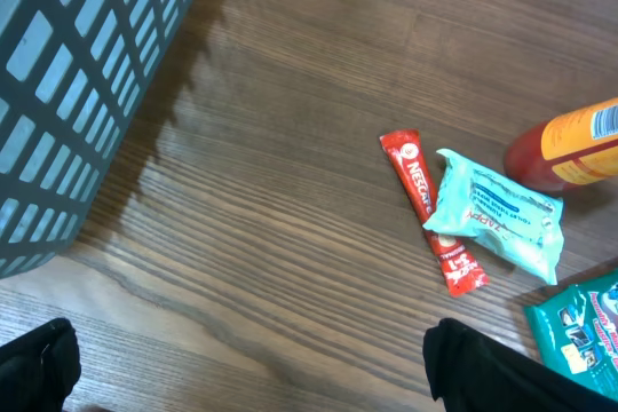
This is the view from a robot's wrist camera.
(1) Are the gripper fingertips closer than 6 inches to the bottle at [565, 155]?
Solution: no
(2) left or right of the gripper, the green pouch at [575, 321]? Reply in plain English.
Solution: To line up with the green pouch at [575, 321], the gripper must shift right.
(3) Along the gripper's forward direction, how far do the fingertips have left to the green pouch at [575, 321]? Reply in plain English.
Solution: Only counting the approach direction, the green pouch at [575, 321] is forward of the fingertip plane by 16.8 centimetres.
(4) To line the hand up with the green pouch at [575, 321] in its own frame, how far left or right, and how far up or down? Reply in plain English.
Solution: The alignment correction needed for the green pouch at [575, 321] in gripper coordinates is 27.0 centimetres to the right and 15.3 centimetres down.
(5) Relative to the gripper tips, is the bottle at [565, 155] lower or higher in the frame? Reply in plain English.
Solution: In the frame, the bottle at [565, 155] appears higher than the gripper tips.
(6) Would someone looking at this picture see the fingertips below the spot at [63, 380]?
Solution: No.
